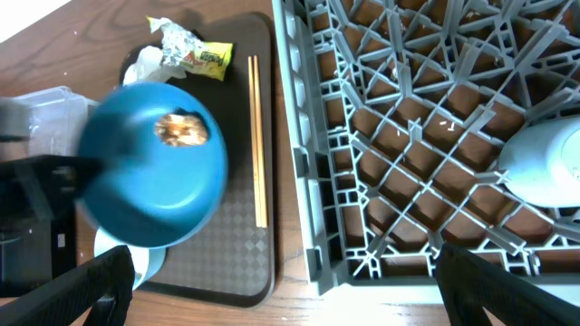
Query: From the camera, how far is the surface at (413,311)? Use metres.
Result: Approx. 0.318 m.
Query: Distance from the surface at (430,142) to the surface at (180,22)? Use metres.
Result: Approx. 0.428 m.
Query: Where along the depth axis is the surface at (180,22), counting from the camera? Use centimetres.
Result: Approx. 48.7 cm.
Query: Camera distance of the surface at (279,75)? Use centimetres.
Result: Approx. 40.3 cm.
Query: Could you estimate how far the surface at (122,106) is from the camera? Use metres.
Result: Approx. 0.391 m.
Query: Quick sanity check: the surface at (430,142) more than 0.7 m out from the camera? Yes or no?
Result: No.
